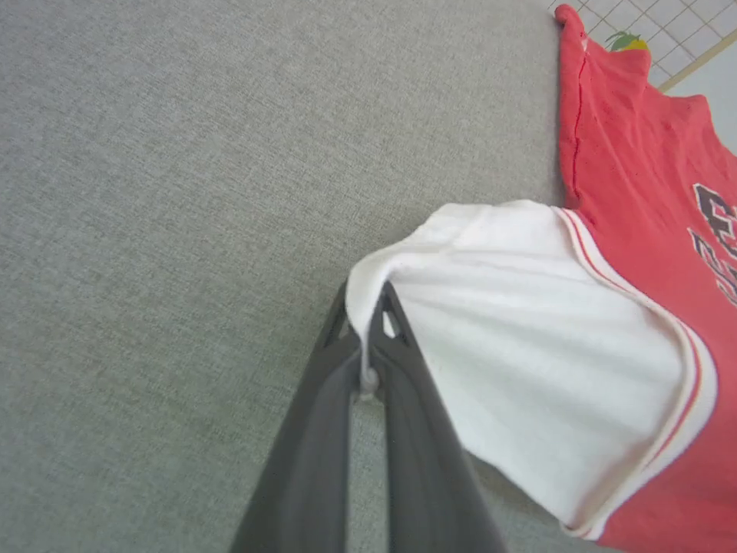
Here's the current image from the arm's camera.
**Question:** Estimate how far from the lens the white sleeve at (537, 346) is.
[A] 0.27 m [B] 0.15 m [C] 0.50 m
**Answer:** B

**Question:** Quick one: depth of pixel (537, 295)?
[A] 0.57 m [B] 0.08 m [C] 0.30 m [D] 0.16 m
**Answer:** D

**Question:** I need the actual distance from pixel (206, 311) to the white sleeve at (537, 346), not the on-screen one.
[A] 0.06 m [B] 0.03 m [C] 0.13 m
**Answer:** C

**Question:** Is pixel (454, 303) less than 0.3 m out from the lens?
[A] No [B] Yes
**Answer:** B

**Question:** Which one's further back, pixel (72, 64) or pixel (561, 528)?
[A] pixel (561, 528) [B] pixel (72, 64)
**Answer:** A

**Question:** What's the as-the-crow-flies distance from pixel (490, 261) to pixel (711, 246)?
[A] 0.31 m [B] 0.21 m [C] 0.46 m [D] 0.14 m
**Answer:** B

